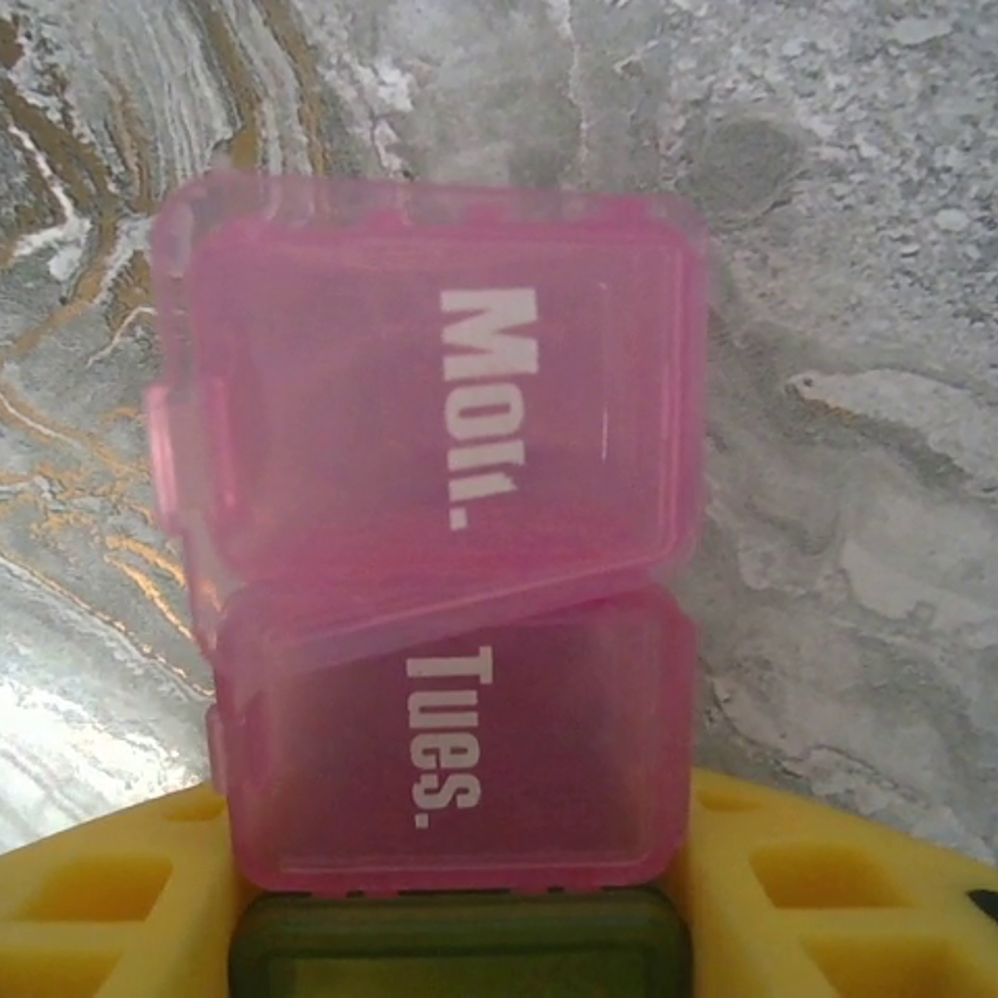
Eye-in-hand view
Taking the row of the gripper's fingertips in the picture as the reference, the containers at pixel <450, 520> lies above it.
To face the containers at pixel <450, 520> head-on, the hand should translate 1 millimetre left and 44 millimetres up.
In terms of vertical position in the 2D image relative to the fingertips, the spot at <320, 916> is further down.
